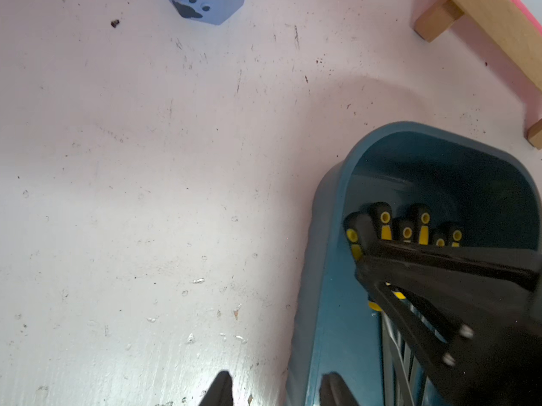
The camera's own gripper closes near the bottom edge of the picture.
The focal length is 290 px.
Operator: find the forward offset of the wooden easel at (508, 33) from the fingertips along the gripper's pointing direction
Robot: approximately 17.8 cm
Operator: What's the horizontal offset of the wooden easel at (508, 33) from the tool tip in this view?
Robot: 16.6 cm to the right
